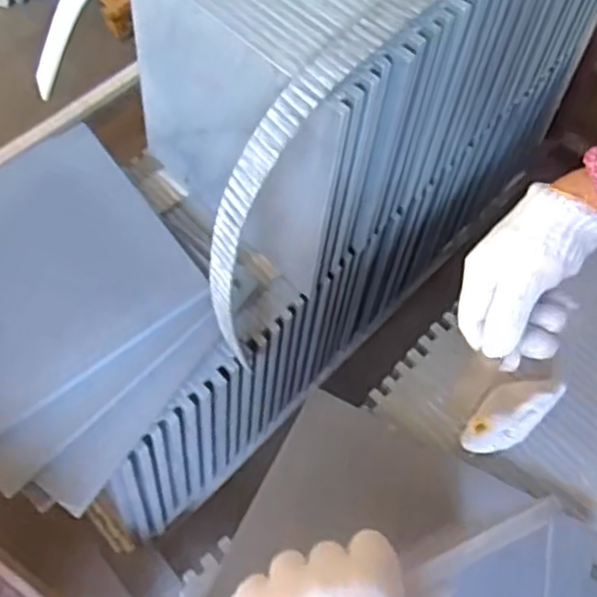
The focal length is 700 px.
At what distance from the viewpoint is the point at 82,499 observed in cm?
74.8

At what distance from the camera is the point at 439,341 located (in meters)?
0.817

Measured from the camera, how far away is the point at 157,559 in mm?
1024

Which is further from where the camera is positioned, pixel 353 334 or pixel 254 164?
pixel 353 334

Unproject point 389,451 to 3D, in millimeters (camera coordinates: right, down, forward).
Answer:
(93, 149, 749)

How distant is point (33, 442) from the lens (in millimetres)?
737

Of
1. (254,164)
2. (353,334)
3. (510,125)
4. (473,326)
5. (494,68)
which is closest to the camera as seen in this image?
(473,326)

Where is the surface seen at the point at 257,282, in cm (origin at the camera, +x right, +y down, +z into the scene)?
(-4.8, -2.3, 83.5)

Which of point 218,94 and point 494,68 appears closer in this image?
point 218,94

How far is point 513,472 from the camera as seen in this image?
0.740 metres

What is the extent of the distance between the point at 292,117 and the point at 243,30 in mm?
108

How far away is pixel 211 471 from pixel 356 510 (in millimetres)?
361

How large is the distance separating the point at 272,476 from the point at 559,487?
0.945ft

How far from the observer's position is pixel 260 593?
0.401 metres

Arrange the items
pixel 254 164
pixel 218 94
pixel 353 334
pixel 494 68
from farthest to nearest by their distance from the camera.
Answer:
pixel 353 334
pixel 494 68
pixel 218 94
pixel 254 164

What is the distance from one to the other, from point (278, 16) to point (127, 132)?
0.873 m

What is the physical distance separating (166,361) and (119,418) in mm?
74

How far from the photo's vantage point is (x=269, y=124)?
0.597m

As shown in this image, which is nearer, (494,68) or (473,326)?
(473,326)

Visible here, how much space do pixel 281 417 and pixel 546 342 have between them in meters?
0.667

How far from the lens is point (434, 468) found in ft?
2.442

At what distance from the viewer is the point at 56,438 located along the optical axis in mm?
746

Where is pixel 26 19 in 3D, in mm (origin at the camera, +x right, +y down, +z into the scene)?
(-717, -737, 1773)
